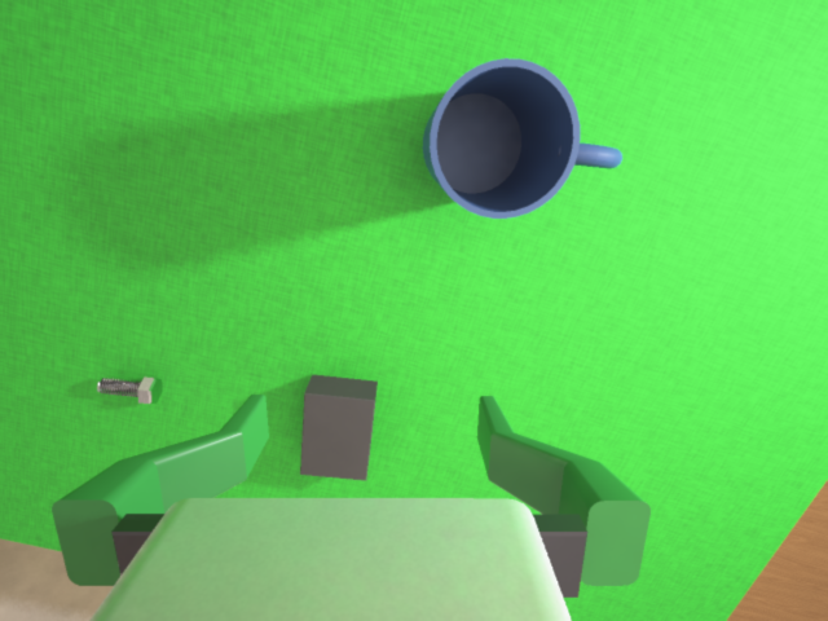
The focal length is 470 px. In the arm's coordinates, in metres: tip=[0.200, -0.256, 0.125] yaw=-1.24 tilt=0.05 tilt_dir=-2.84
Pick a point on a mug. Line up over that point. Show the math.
Mug: pixel (507, 139)
Where the gripper would land: (392, 270)
Error right in the picture ≈ 0.074 m
Error up in the picture ≈ 0.089 m
Picture right, in the arm's axes = (cos(yaw), sin(yaw)) = (cos(-1.24), sin(-1.24)) = (0.325, -0.946)
Picture up, in the arm's axes = (-sin(yaw), cos(yaw)) = (0.946, 0.325)
Move = error right * picture right + error up * picture up = 0.074 * (0.325, -0.946) + 0.089 * (0.946, 0.325) = (0.108, -0.041) m
New position = tip + move = (0.200, -0.256) + (0.108, -0.041) = (0.308, -0.297) m
Length of the move = sqrt(0.108^2 + (-0.041)^2) = 0.116 m
Lined up to begin with (within 0.02 m)? 0.116 >= 0.02, so no
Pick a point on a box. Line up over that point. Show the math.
Box: pixel (338, 427)
Where the gripper would land: (392, 270)
Error right in the picture ≈ -0.037 m
Error up in the picture ≈ -0.109 m
Picture right, in the arm's axes = (cos(yaw), sin(yaw)) = (cos(-1.24), sin(-1.24)) = (0.325, -0.946)
Picture up, in the arm's axes = (-sin(yaw), cos(yaw)) = (0.946, 0.325)
Move = error right * picture right + error up * picture up = -0.037 * (0.325, -0.946) + (-0.109) * (0.946, 0.325) = (-0.115, 0.000) m
New position = tip + move = (0.200, -0.256) + (-0.115, 0.000) = (0.085, -0.256) m
Length of the move = sqrt((-0.115)^2 + 0.000^2) = 0.115 m
Lined up to begin with (within 0.02 m)? 0.115 >= 0.02, so no
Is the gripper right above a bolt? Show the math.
Bolt: pixel (133, 388)
Where the gripper would land: (392, 270)
Error right in the picture ≈ -0.189 m
Error up in the picture ≈ -0.088 m
Picture right, in the arm's axes = (cos(yaw), sin(yaw)) = (cos(-1.24), sin(-1.24)) = (0.325, -0.946)
Picture up, in the arm's axes = (-sin(yaw), cos(yaw)) = (0.946, 0.325)
Move = error right * picture right + error up * picture up = -0.189 * (0.325, -0.946) + (-0.088) * (0.946, 0.325) = (-0.145, 0.150) m
New position = tip + move = (0.200, -0.256) + (-0.145, 0.150) = (0.055, -0.106) m
Length of the move = sqrt((-0.145)^2 + 0.150^2) = 0.209 m
Lined up (within 0.02 m)? 0.209 >= 0.02, so no
